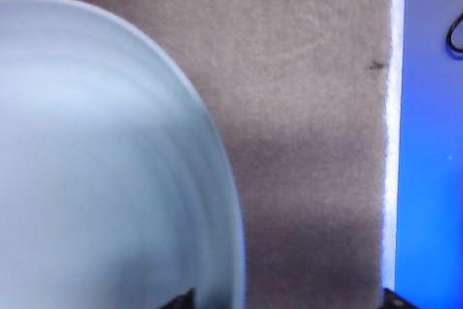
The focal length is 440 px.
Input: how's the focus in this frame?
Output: Soft and somewhat blurry
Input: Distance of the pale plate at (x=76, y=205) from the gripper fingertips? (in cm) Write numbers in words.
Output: nine centimetres
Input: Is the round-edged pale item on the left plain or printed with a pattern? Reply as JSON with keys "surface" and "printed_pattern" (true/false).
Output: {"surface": "plain", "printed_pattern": false}
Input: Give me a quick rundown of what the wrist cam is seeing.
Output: A pale, round-edged dish or plate fills the left side, resting on a brownish-grey surface. A bright, whitish strip runs down the right, with a vivid blue area beyond it and part of a thin dark loop near the top corner. Small dark tips, probably the gripper's, poke in at the bottom edge.
